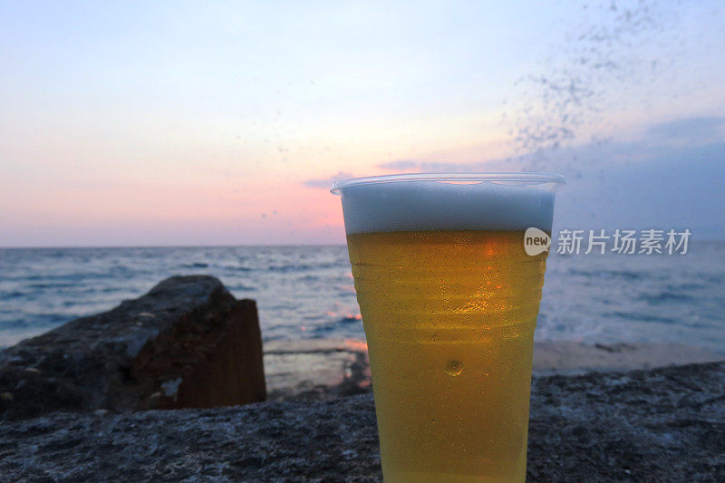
What's the range from the camera to the cup rim?
Options: 357 millimetres | 234 millimetres
=> 234 millimetres
What's the range from the camera to the foam head?
Options: 501 millimetres | 108 millimetres | 233 millimetres | 50 millimetres
=> 233 millimetres
What's the range from the camera to the clear plastic cup @ 449,314?
Options: 417 millimetres | 230 millimetres
=> 230 millimetres
I'm curious how long the foam head is.
Options: 336 millimetres | 213 millimetres | 86 millimetres | 136 millimetres
=> 86 millimetres
What is the true length of the cup rim, not its size in pixels?
Options: 154 millimetres | 96 millimetres | 248 millimetres | 401 millimetres
=> 96 millimetres
How long is the clear plastic cup @ 449,314 physically?
Options: 125 millimetres | 486 millimetres | 247 millimetres
=> 125 millimetres
